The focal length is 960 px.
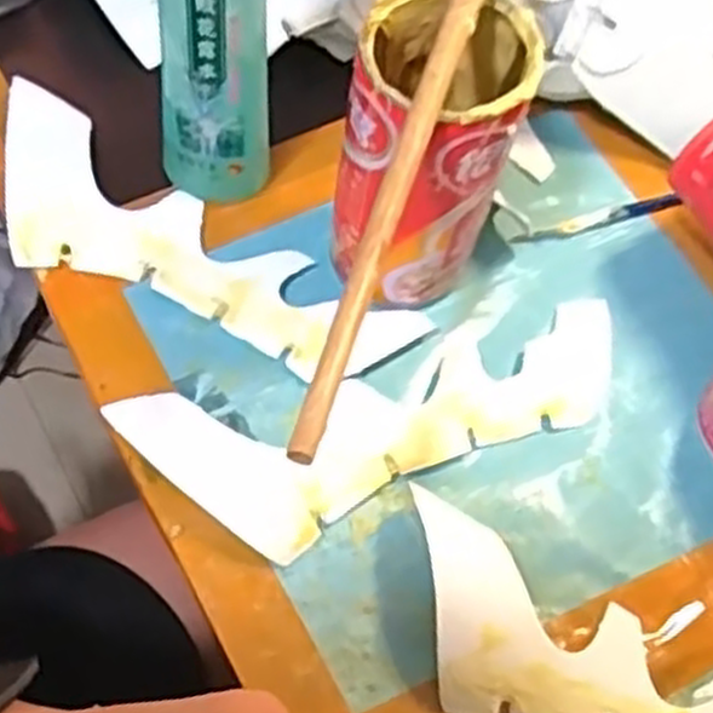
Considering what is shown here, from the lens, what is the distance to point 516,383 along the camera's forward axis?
43.5 centimetres

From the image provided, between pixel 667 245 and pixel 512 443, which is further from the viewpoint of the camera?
pixel 667 245

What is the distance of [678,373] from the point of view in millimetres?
451

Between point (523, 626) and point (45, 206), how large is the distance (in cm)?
28.4

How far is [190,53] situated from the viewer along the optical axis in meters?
0.407

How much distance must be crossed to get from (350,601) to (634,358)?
6.78 inches

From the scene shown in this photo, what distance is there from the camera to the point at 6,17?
0.518 meters

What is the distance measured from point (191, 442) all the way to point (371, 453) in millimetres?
76

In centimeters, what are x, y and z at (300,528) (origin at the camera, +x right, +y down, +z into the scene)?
(-2.3, 7.2, 38.7)

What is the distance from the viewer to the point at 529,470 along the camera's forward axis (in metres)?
0.422

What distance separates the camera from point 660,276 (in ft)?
1.557

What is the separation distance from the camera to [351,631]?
37.7cm

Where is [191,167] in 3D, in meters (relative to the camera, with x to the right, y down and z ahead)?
(-0.077, -0.083, 0.461)

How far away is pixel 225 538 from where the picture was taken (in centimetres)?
39.2

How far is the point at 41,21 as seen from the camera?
0.528 metres

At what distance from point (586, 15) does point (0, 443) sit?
98.1 cm

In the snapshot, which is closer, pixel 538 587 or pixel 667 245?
pixel 538 587

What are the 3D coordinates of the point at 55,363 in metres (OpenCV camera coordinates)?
(-0.406, 0.015, 1.283)

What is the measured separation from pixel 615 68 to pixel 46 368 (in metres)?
0.966

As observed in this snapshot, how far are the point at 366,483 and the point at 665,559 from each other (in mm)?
129
